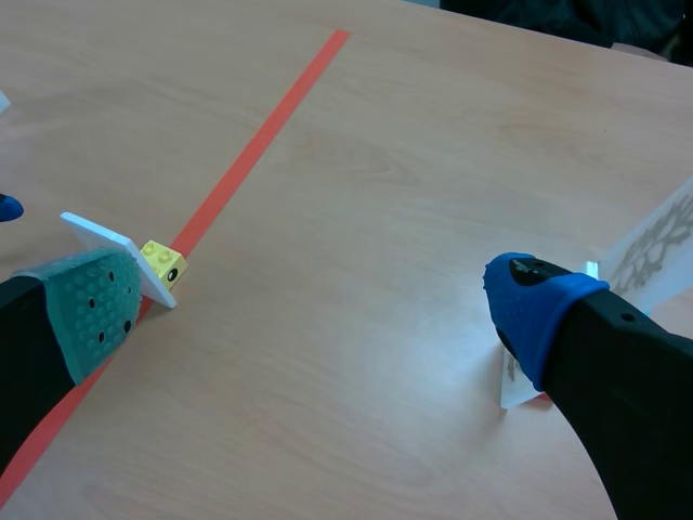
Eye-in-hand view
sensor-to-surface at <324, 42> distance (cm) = 52
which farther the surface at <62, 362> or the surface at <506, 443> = surface at <506, 443>
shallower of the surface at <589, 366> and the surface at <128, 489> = surface at <589, 366>
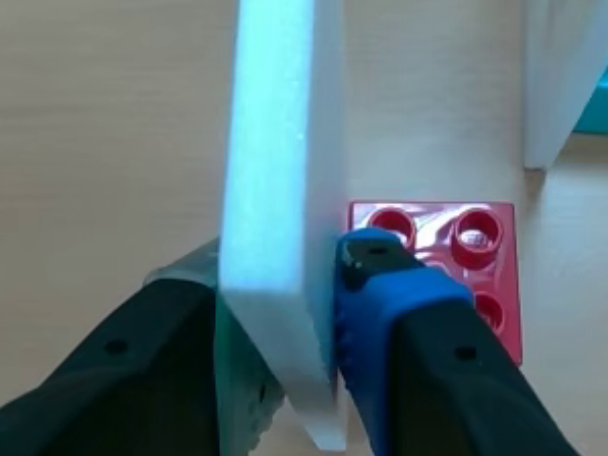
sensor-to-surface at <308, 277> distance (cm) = 8
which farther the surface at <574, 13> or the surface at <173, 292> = surface at <574, 13>
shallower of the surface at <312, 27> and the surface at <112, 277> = surface at <312, 27>
